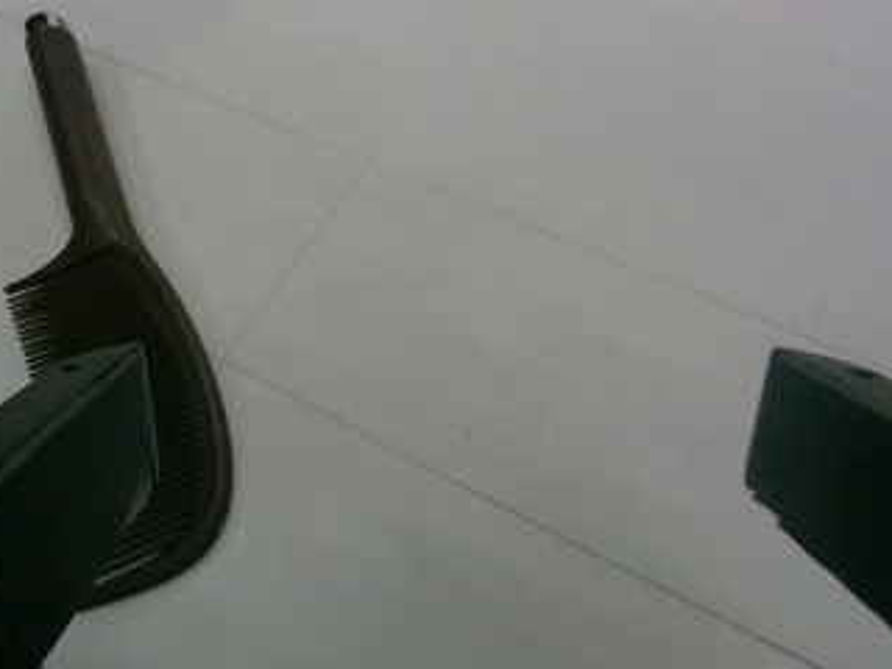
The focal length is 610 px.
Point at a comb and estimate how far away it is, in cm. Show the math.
Pixel: (96, 299)
Edges: (17, 322), (168, 284)
Size in pixels = √((168 - 17)² + (322 - 284)²) = 156 px
True size ≈ 5.2 cm
Depth = focal length × true size / size in pixels = 610 × 5.2 / 156 = 20.3 cm
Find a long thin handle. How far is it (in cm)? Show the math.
Pixel: (98, 210)
Edges: (52, 141), (102, 124)
Size in pixels = √((102 - 52)² + (141 - 124)²) = 53 px
True size ≈ 1.8 cm
Depth = focal length × true size / size in pixels = 610 × 1.8 / 53 = 20.7 cm
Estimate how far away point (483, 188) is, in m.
0.220
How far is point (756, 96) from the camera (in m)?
0.237
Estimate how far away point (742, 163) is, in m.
0.223
